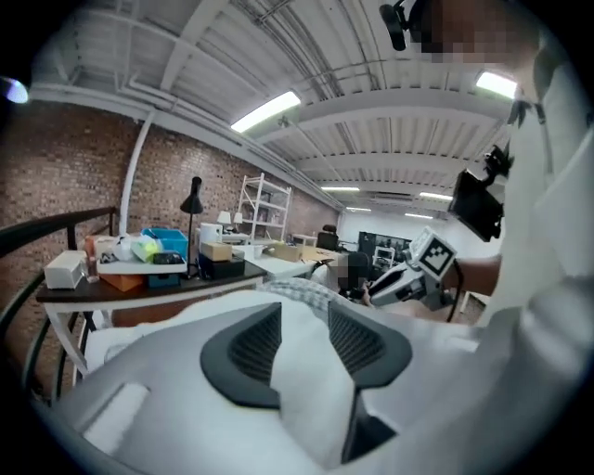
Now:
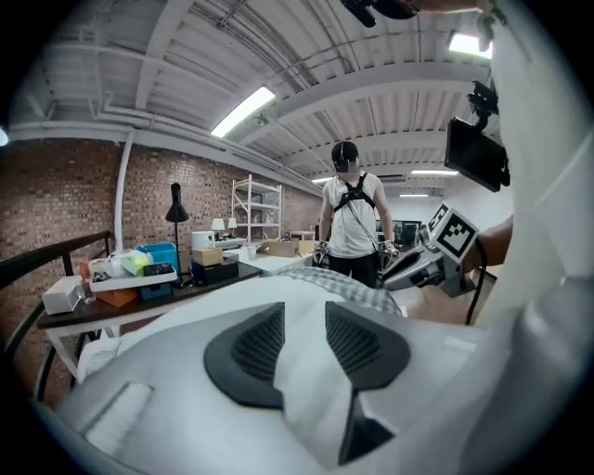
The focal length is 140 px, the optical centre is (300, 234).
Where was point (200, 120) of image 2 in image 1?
[222, 111]
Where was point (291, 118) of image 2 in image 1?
[312, 125]
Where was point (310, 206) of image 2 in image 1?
[316, 212]
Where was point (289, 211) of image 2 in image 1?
[294, 214]
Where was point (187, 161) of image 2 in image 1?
[202, 150]
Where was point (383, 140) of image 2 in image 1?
[397, 159]
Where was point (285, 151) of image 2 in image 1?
[299, 155]
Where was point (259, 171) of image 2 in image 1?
[271, 170]
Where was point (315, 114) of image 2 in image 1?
[335, 124]
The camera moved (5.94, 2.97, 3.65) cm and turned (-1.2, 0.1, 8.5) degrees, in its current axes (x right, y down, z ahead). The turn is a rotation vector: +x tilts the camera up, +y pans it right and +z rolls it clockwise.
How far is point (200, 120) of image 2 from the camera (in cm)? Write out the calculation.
In image 1: (222, 111)
Lens distortion: too large to triangulate
Depth ~ 182.1 cm
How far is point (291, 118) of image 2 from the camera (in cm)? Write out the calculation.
In image 1: (312, 125)
Lens distortion: too large to triangulate
Depth ~ 174.6 cm
